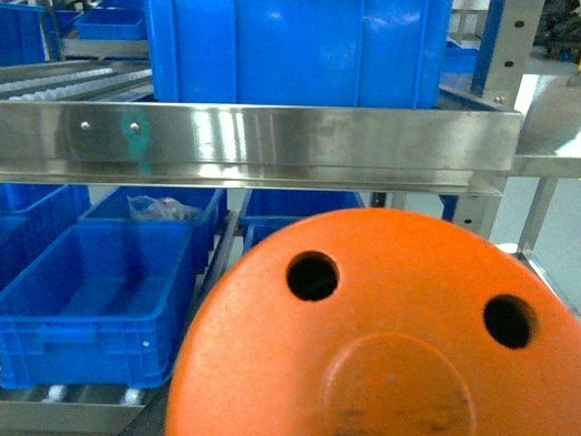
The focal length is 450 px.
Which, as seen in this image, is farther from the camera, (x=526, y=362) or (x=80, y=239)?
(x=80, y=239)

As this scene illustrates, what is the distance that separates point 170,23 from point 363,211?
459mm

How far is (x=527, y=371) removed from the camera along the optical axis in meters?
0.074

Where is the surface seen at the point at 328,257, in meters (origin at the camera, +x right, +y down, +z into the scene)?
(0.007, 0.008, 0.084)

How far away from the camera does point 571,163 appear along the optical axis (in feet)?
2.483

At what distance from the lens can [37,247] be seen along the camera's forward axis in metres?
1.233

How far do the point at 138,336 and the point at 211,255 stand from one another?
1.897ft

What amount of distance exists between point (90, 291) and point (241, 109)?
853 mm

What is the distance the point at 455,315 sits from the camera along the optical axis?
7.7cm

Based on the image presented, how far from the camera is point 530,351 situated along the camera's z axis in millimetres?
75

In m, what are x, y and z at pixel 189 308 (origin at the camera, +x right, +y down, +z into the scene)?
(-0.245, 0.220, 1.069)

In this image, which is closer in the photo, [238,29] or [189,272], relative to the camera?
[238,29]

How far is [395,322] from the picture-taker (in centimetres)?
7.7

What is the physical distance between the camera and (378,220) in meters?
0.086

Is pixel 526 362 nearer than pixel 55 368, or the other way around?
pixel 526 362

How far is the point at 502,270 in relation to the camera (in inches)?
3.22

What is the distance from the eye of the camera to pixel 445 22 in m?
0.477

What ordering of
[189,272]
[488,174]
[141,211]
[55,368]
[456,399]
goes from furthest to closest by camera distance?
[141,211], [189,272], [55,368], [488,174], [456,399]

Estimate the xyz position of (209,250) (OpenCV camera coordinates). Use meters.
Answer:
(-0.245, 0.097, 1.336)

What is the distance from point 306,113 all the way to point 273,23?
100 mm

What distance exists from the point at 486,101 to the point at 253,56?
312 mm

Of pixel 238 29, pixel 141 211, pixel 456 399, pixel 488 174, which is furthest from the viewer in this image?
pixel 141 211

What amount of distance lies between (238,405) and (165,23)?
483 mm
